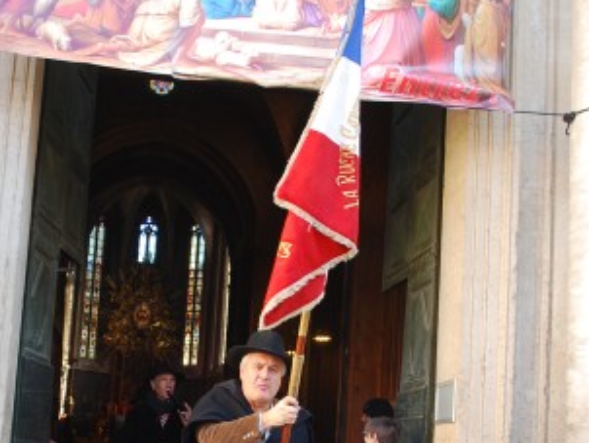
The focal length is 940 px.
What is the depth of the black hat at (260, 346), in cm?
413.0
